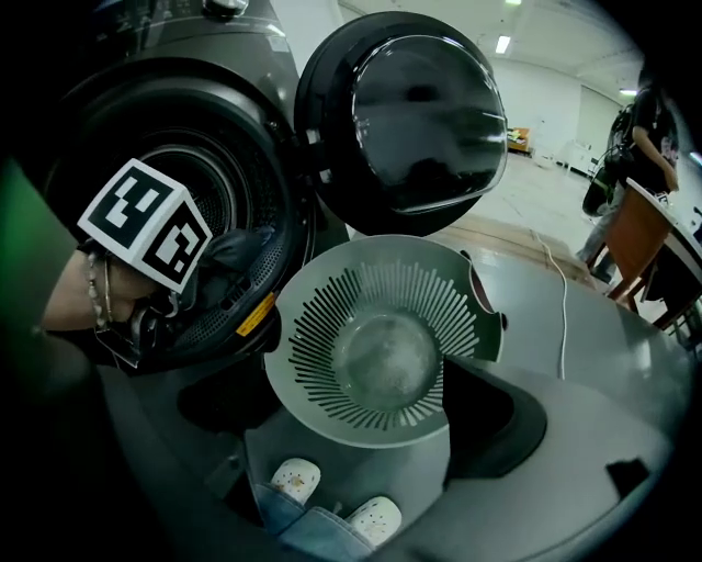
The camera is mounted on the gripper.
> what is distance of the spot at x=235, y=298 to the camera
Approx. 269 millimetres.
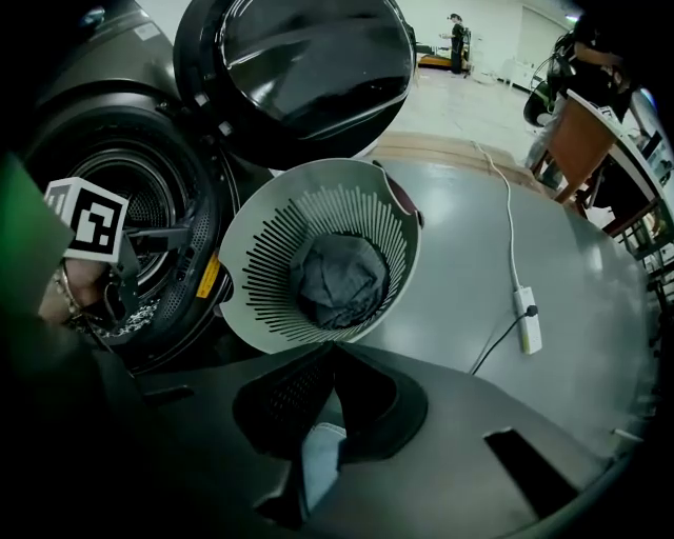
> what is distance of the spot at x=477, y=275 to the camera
Approx. 369 millimetres.
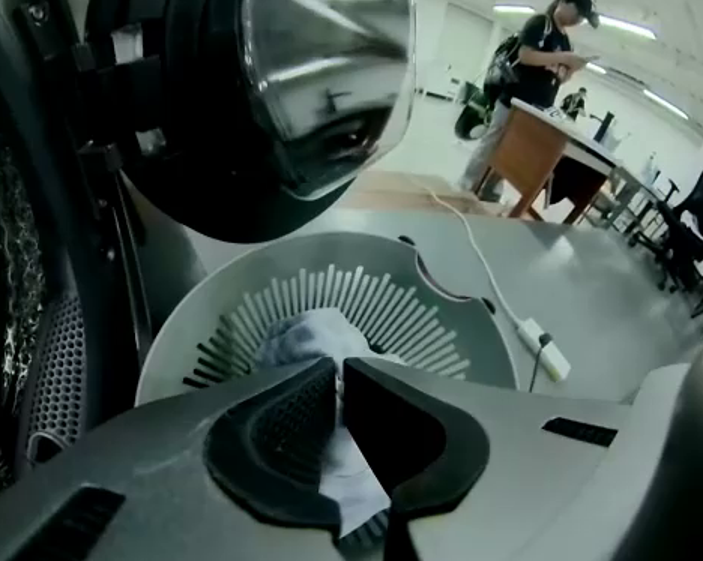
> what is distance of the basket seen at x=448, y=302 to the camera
Approx. 280 millimetres.
